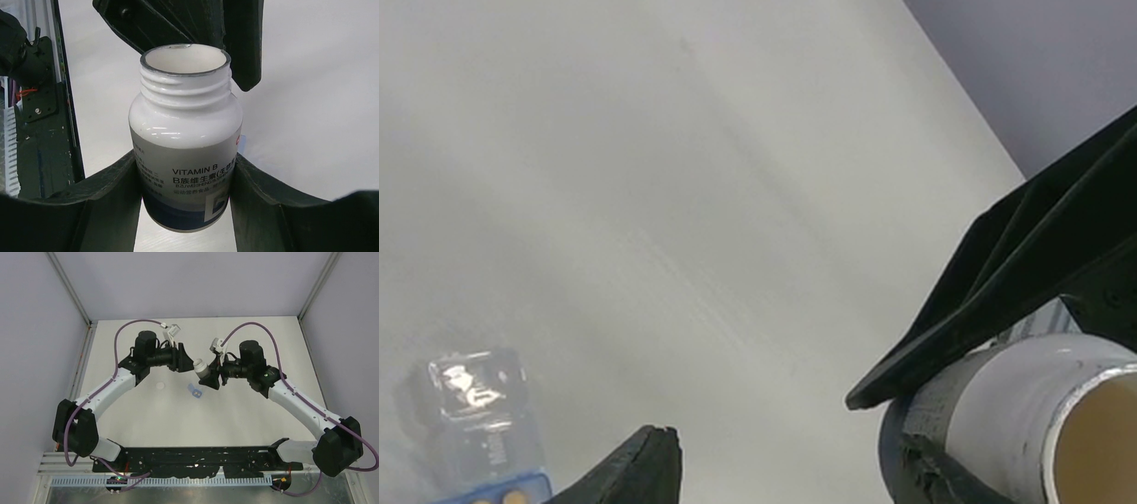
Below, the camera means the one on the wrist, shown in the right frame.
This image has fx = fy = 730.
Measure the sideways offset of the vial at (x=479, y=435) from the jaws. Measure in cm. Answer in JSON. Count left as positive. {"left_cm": 13.1}
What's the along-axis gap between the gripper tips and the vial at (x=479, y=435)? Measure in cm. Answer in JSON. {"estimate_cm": 8.7}
